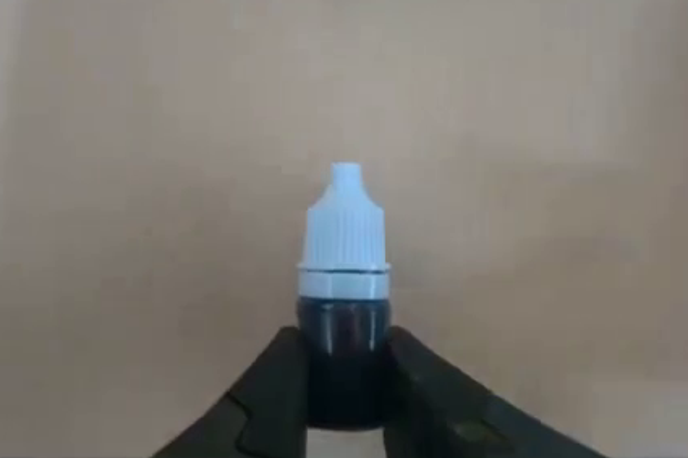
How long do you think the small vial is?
Roughly 2.0 in
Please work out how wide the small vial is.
Roughly 0.6 in
